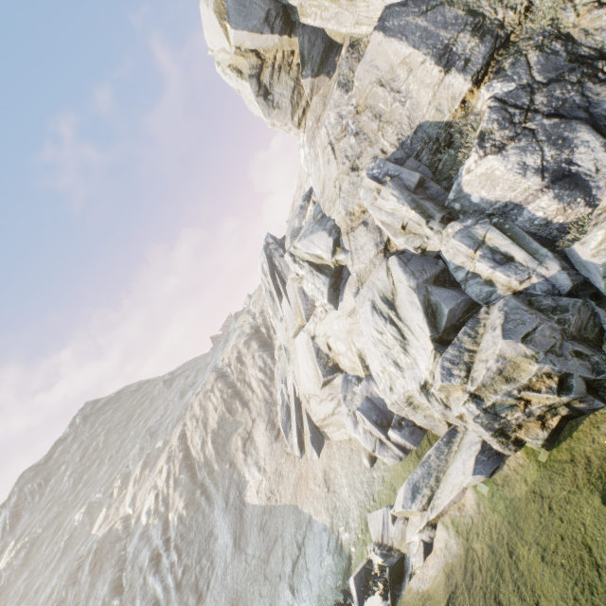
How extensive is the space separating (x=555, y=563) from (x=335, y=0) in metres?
18.9

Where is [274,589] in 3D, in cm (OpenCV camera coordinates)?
(-157, 1561, 1652)

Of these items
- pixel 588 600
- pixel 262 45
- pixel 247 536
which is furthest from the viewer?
pixel 247 536

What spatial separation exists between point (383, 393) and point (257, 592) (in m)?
15.3

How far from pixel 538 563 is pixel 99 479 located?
262 ft

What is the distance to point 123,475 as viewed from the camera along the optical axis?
5038cm

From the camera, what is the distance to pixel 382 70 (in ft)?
39.7

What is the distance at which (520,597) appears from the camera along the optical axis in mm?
5656

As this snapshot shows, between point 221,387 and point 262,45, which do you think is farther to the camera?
point 221,387

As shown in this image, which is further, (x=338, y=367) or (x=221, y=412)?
(x=221, y=412)

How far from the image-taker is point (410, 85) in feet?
36.7

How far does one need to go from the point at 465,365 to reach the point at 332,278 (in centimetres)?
936

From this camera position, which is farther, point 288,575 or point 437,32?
point 288,575

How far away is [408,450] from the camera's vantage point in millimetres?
12688

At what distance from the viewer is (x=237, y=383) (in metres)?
36.0

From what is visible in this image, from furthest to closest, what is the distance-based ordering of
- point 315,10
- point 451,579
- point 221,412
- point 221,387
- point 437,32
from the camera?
1. point 221,387
2. point 221,412
3. point 315,10
4. point 437,32
5. point 451,579

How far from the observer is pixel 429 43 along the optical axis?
34.0 ft

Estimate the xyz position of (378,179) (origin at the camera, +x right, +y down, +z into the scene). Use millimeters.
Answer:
(2900, -4760, 11672)

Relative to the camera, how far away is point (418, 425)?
12703mm

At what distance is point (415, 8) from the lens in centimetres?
1082

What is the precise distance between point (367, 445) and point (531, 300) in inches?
385

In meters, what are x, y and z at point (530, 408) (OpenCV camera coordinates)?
(5.23, 2.42, 6.95)

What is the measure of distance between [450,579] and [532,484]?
324cm
